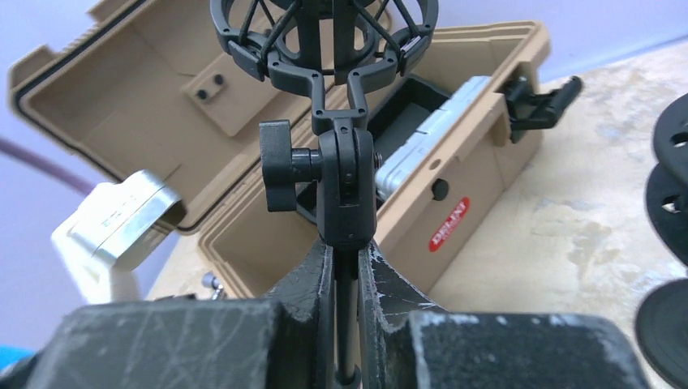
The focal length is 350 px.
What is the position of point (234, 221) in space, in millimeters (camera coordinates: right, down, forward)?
(-152, 29, 462)

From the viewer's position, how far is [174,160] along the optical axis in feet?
1.49

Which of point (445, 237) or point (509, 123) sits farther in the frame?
point (445, 237)

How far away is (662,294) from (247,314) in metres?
0.41

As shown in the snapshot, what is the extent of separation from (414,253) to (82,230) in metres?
0.30

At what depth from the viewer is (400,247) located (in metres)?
0.36

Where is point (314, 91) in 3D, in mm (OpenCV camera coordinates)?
(-13, -38, 123)

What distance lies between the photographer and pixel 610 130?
46.0 centimetres

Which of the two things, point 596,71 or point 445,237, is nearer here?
point 445,237

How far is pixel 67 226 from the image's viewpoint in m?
0.15

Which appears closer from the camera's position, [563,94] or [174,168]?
[563,94]

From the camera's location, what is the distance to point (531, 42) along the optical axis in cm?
37.4

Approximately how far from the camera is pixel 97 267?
0.482ft

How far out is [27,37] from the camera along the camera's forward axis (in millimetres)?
705

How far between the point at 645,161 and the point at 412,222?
313 mm

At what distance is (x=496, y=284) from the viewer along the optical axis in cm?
40.7

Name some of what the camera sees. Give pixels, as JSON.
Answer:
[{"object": "thin rod", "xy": [348, 323]}]

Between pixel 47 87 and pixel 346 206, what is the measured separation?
0.40 metres
